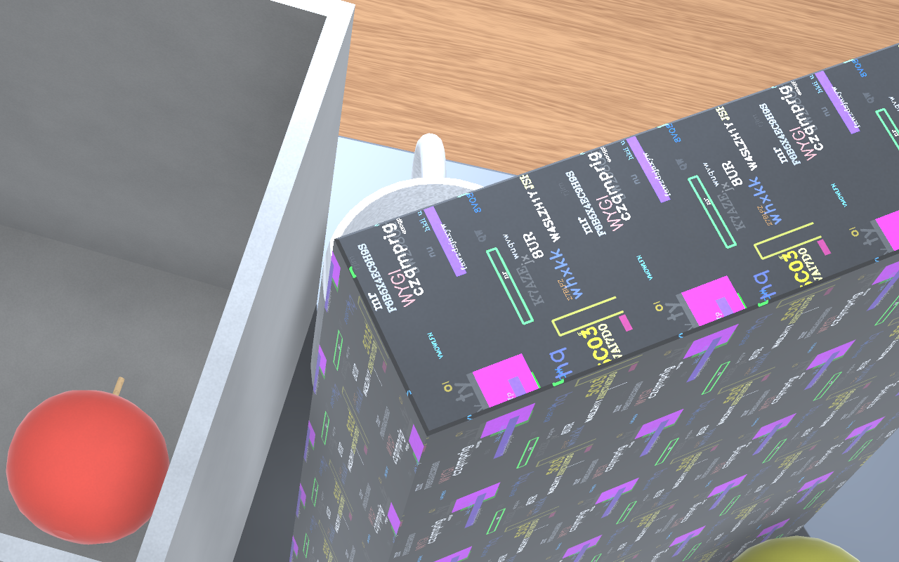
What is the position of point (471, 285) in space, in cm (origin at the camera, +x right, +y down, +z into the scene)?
(0.5, 0.1, 40.7)

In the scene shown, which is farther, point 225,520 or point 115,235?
point 115,235

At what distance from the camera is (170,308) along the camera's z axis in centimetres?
73.8

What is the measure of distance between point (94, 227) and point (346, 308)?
0.329m

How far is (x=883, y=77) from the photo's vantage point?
44.7 centimetres

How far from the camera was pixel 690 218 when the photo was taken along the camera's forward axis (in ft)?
1.386

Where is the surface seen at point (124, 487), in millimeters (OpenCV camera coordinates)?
(-119, 76, 648)

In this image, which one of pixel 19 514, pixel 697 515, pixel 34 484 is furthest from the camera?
pixel 19 514

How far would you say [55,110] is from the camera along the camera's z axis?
64.7 centimetres

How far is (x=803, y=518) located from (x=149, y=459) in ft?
0.854

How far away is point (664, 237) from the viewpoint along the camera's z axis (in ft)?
1.375

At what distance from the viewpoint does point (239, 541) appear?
700 mm

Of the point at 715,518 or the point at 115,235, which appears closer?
the point at 715,518

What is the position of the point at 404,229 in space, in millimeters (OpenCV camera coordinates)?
(-10, -12, 412)

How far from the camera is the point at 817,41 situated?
5.774ft

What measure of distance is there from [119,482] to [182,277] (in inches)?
4.89

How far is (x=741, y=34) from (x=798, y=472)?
118.9 centimetres

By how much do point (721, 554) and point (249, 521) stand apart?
18.8 cm

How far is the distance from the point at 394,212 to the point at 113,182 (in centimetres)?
11.0

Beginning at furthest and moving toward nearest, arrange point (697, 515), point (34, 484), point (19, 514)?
1. point (19, 514)
2. point (34, 484)
3. point (697, 515)

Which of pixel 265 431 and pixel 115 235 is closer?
pixel 265 431

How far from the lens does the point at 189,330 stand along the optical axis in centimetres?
73.4

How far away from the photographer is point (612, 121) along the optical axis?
5.540ft
